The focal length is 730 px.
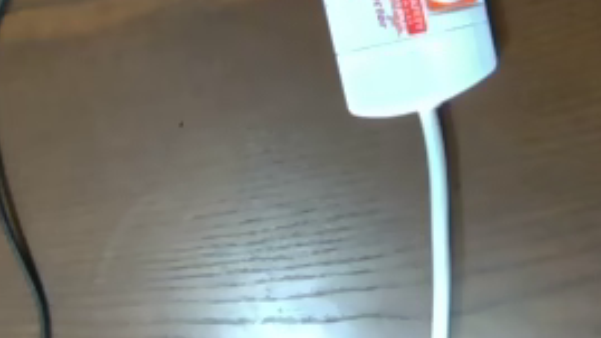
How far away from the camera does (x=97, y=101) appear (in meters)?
0.37

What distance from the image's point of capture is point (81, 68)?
14.58 inches

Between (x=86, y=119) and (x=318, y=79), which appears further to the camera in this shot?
(x=86, y=119)

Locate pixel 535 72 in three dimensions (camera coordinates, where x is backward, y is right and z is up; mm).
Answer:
(-326, 102, 43)

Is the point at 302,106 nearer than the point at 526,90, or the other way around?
the point at 526,90

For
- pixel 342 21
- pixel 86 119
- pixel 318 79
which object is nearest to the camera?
pixel 342 21

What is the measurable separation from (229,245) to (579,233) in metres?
0.17

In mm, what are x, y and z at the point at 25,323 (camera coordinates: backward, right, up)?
(-413, -158, -88)

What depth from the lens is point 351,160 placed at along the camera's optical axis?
1.154 feet

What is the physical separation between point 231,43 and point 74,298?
0.17 metres

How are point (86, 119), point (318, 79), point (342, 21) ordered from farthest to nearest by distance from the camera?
point (86, 119) → point (318, 79) → point (342, 21)

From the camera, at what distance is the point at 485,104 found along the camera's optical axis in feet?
1.09

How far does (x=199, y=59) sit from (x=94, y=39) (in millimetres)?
59

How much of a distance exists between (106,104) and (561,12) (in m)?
0.22

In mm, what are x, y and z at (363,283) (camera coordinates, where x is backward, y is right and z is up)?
(-365, 29, -54)

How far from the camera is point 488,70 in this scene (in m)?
0.31

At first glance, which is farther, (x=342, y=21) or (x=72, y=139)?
(x=72, y=139)

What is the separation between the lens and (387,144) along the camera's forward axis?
1.136ft

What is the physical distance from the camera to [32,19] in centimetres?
37.0

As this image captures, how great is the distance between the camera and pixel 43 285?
405mm

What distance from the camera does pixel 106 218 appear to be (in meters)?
0.39

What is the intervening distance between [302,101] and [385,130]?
0.136 ft

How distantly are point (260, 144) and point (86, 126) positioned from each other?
0.315ft
